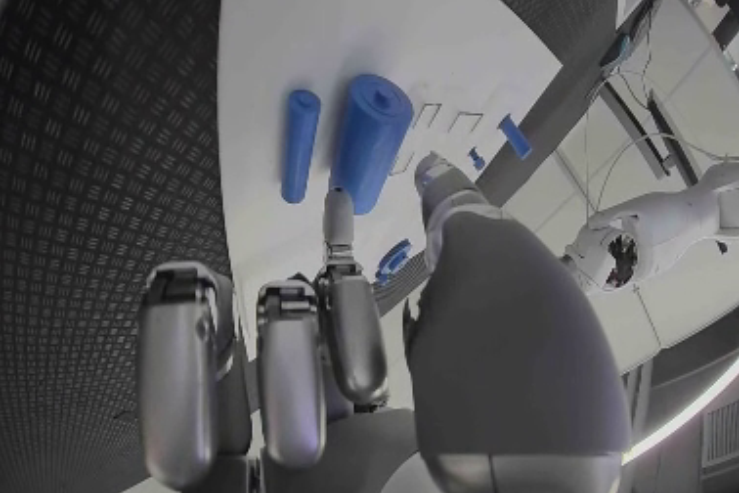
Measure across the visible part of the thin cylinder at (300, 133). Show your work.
True size ≈ 4.9 cm
Opposite edges: (296, 203), (304, 89)
Apparent size = √((304 − 296)² + (203 − 89)²) = 114 px
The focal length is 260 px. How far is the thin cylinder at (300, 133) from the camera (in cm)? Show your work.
Depth = focal length × true size / apparent size = 260 × 4.9 / 114 = 11.2 cm
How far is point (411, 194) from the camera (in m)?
0.280
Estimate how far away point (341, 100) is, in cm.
12.4
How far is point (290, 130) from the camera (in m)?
0.102
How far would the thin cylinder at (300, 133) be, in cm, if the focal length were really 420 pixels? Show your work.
Depth = focal length × true size / apparent size = 420 × 4.9 / 114 = 18.1 cm
